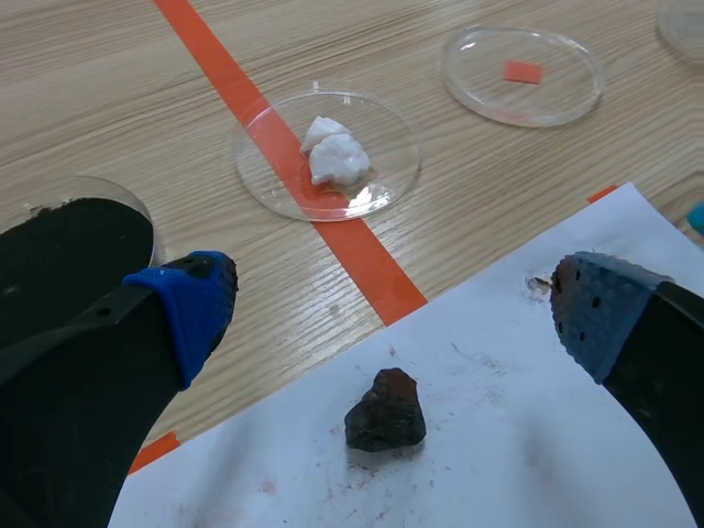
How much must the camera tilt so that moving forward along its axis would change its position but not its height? Approximately 57°.
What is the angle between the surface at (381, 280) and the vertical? Approximately 89°.
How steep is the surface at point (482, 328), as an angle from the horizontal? Approximately 0°.
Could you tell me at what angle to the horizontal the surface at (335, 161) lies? Approximately 25°.
